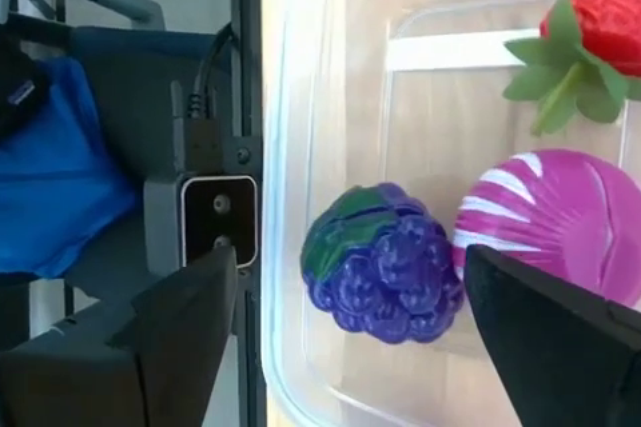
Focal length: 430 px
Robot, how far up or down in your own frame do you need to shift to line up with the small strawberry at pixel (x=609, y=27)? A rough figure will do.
up 6 centimeters
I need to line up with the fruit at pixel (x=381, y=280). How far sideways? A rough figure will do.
right 1 centimeter
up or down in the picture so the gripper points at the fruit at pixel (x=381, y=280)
down
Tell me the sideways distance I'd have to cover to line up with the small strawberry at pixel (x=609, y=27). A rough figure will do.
right 7 centimeters
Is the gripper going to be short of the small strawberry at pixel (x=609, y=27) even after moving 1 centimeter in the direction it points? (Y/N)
Y
